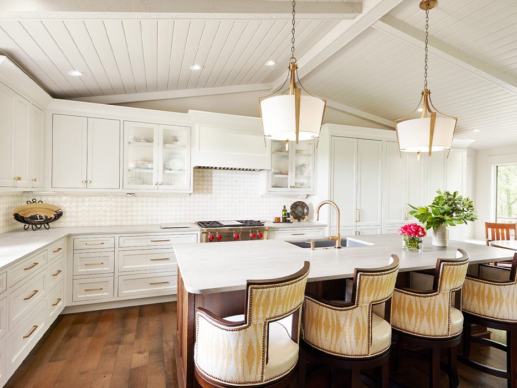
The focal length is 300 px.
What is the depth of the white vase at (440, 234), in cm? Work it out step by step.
Edges: (440, 225), (440, 247)
Real size ≈ 20.0 cm
Size in the image = 247 - 225 = 22 px
Depth = focal length × real size / size in the image = 300 × 20.0 / 22 = 272.7 cm
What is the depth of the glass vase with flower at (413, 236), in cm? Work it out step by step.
Edges: (412, 222), (412, 251)
Real size ≈ 24.1 cm
Size in the image = 251 - 222 = 29 px
Depth = focal length × real size / size in the image = 300 × 24.1 / 29 = 249.3 cm
